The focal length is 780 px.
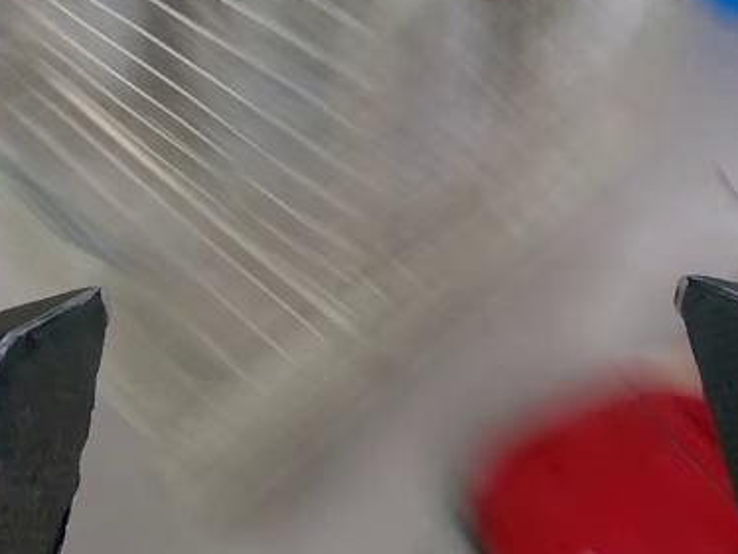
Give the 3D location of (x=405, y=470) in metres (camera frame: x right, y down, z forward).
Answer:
(0.010, 0.055, 0.223)

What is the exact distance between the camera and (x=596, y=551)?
0.628 ft

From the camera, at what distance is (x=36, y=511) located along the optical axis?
7.7 cm

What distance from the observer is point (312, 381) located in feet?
0.784

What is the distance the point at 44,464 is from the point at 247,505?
13.8 cm

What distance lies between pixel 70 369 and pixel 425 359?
16.9cm

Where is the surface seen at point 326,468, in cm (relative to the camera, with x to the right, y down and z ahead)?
(-1.2, 5.4, 22.1)

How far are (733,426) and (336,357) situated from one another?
0.532ft

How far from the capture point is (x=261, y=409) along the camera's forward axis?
232 millimetres

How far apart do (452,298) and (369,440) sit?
0.199 ft

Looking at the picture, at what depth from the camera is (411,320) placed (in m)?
0.257

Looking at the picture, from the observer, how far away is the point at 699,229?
29.8cm

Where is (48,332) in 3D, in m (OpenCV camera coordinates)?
(-0.034, 0.006, 0.081)

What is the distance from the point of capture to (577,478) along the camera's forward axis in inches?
7.88

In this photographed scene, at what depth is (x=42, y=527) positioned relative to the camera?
78 millimetres

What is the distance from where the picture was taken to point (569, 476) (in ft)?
0.660
